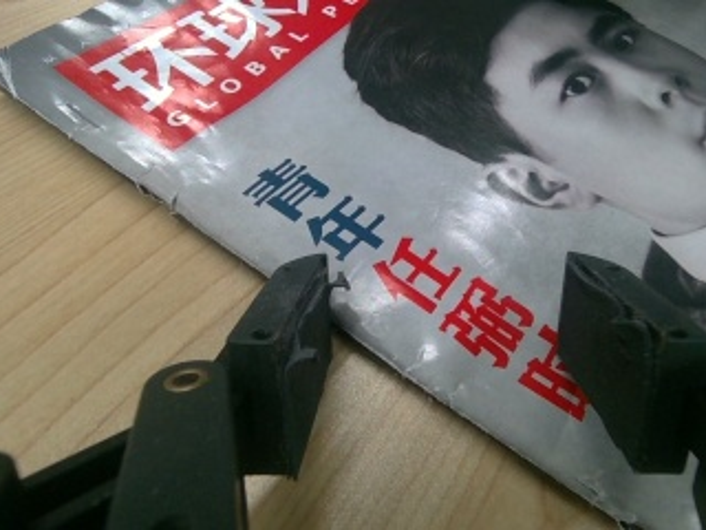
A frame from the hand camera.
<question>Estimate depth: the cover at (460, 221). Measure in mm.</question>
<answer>approximately 112 mm</answer>
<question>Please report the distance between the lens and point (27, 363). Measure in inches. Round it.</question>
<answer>approximately 4 in</answer>
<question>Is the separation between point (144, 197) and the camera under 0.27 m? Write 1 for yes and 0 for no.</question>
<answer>1</answer>
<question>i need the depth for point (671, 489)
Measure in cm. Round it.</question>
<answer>approximately 8 cm</answer>
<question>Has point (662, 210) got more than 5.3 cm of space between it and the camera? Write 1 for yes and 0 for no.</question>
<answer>1</answer>
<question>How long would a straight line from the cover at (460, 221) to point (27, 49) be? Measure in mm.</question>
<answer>approximately 142 mm</answer>
